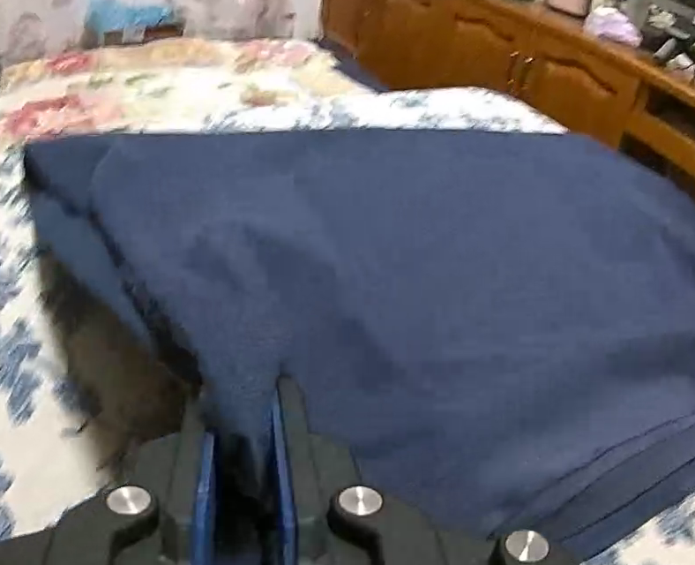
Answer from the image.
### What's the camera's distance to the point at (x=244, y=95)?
About 115.9 centimetres

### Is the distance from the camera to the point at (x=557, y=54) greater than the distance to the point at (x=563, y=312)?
Yes

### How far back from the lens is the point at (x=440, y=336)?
About 24.5 centimetres

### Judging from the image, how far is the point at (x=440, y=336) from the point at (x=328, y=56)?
About 141.8 centimetres

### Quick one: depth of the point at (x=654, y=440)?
About 21.8 centimetres

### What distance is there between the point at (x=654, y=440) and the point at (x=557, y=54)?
About 142.1 centimetres

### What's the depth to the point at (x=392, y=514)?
About 7.8 centimetres

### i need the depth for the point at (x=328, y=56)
About 148.6 centimetres

